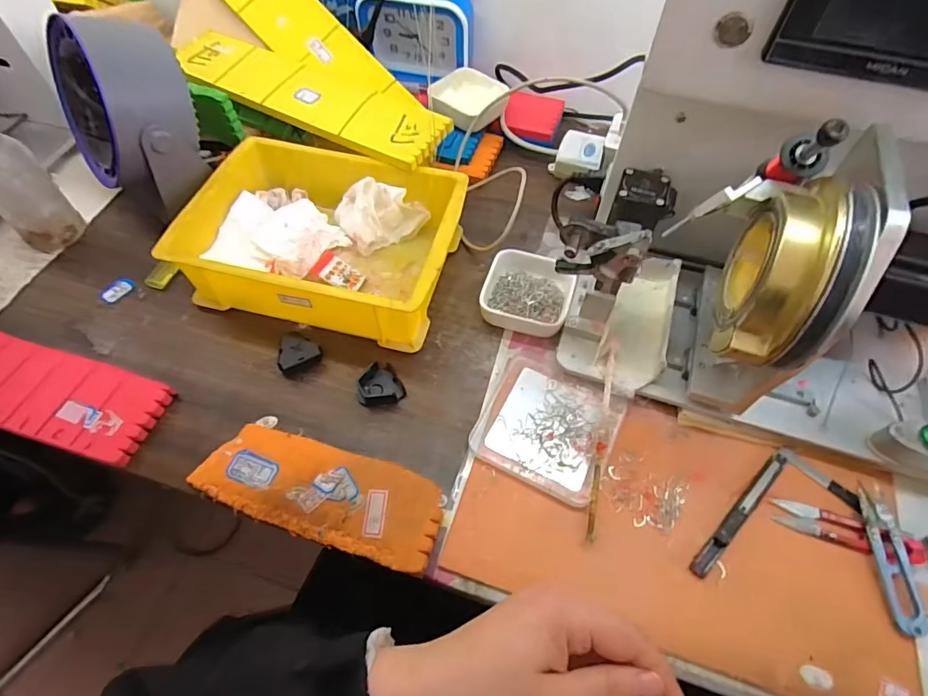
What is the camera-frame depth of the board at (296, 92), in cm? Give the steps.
Edges: (178, 50), (438, 144)
True span across the line of sight ≈ 30.3 cm
Span in pixels = √((438 - 178)² + (144 - 50)²) = 276 px
Focal length ≈ 490 px
Depth = focal length × true span / span in pixels = 490 × 30.3 / 276 = 53.8 cm
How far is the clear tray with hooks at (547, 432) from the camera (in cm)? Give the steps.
Edges: (489, 405), (608, 455)
True span across the line of sight ≈ 10.7 cm
Span in pixels = √((608 - 489)² + (455 - 405)²) = 129 px
Depth = focal length × true span / span in pixels = 490 × 10.7 / 129 = 40.6 cm
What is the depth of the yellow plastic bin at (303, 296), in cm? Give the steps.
Edges: (159, 236), (433, 296)
True span across the line of sight ≈ 27.5 cm
Span in pixels = √((433 - 159)² + (296 - 236)²) = 280 px
Depth = focal length × true span / span in pixels = 490 × 27.5 / 280 = 48.1 cm
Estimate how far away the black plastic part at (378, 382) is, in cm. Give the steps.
Edges: (356, 390), (405, 389)
True span across the line of sight ≈ 4.4 cm
Span in pixels = √((405 - 356)² + (390 - 389)²) = 49 px
Depth = focal length × true span / span in pixels = 490 × 4.4 / 49 = 44.0 cm
